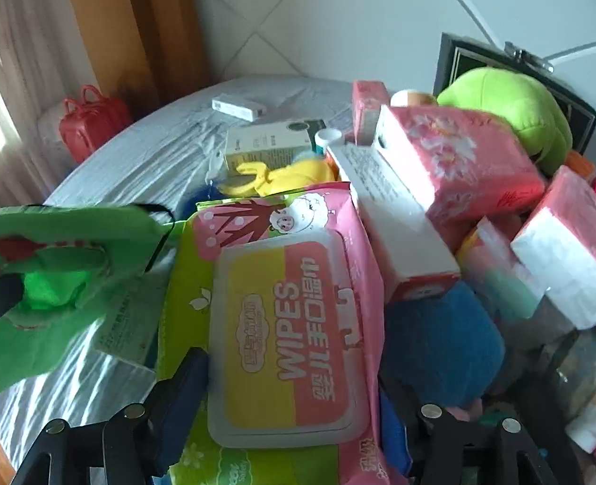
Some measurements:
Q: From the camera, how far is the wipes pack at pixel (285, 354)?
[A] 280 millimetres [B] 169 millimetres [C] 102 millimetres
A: C
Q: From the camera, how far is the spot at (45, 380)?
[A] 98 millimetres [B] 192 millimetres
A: B
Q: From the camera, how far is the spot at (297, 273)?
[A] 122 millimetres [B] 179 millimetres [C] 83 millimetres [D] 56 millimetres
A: A
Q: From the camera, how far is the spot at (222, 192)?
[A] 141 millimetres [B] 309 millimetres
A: B
